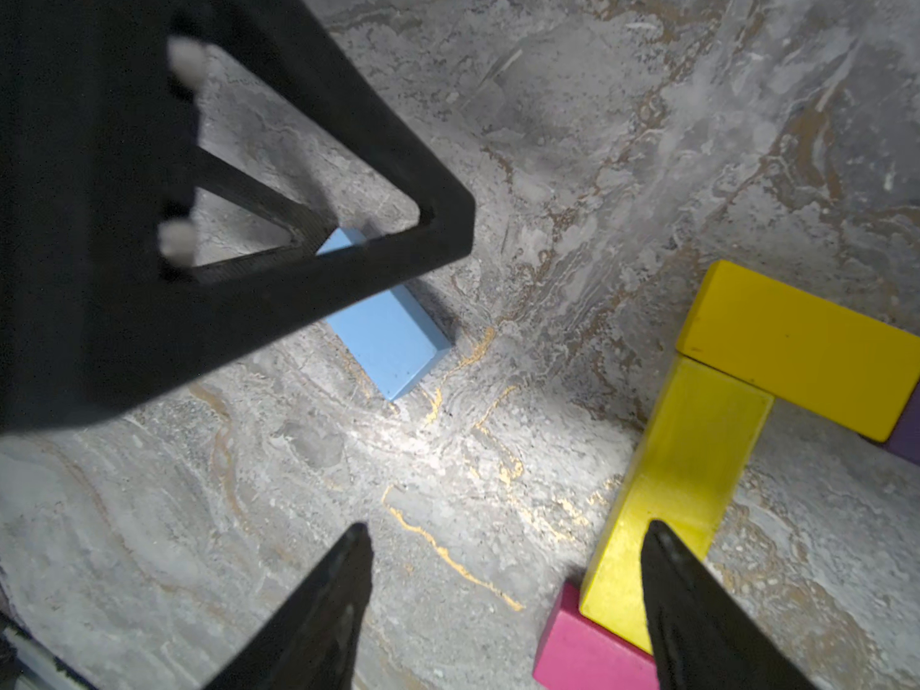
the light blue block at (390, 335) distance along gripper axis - 7.2 cm
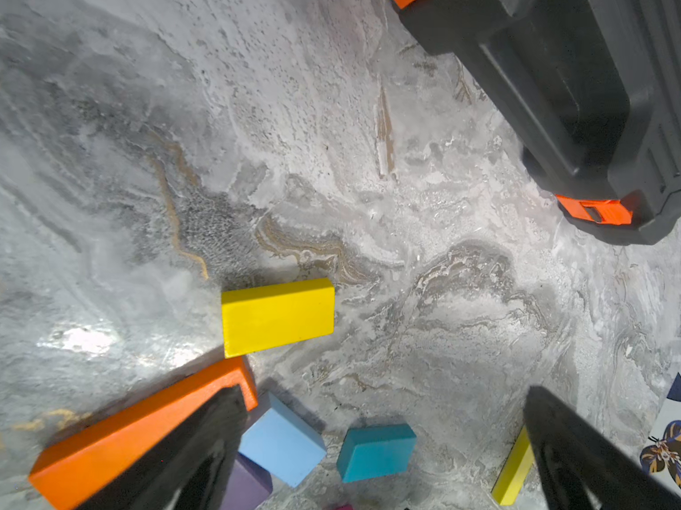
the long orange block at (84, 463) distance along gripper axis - 1.6 cm
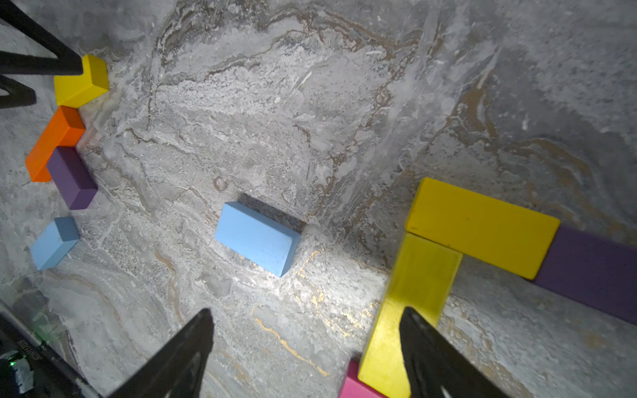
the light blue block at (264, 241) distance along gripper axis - 6.3 cm
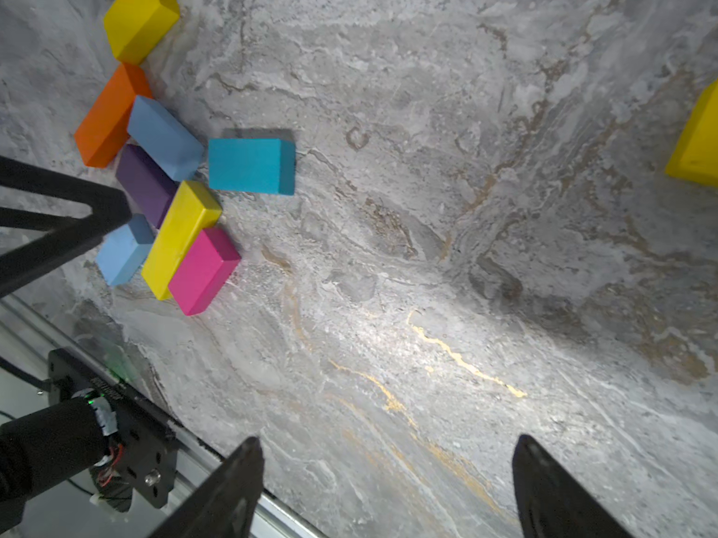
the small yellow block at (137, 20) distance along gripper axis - 20.9 cm
